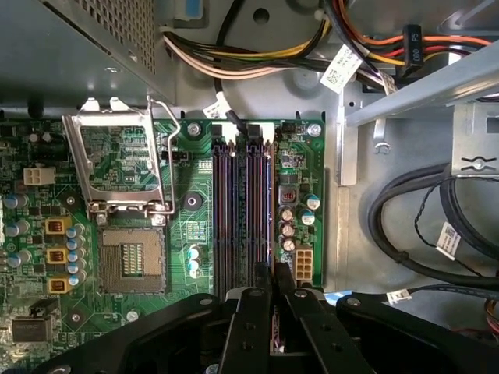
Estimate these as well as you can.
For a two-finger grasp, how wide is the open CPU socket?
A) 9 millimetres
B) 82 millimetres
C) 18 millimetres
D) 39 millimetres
D

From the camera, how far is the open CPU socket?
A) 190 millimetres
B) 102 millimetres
A

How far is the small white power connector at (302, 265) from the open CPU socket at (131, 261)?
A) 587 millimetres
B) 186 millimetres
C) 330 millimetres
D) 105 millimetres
D

